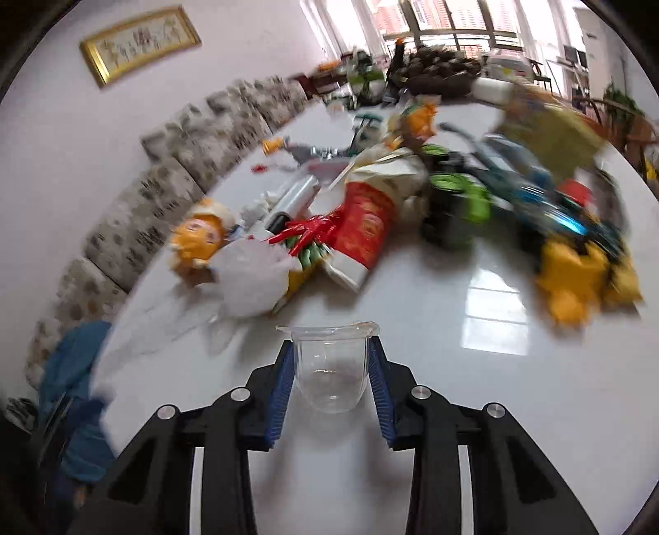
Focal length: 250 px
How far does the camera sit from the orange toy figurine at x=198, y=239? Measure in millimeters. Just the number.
221
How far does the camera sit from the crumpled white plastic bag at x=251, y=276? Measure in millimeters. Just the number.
155
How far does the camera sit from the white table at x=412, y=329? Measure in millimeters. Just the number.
148
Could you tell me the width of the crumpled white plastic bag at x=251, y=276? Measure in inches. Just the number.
2.2
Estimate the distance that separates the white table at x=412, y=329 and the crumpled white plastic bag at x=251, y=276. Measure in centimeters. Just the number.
10.5
